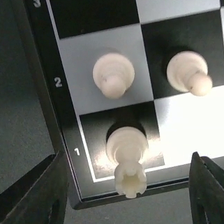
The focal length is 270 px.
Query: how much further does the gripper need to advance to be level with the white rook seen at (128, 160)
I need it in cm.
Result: ~0.5 centimeters.
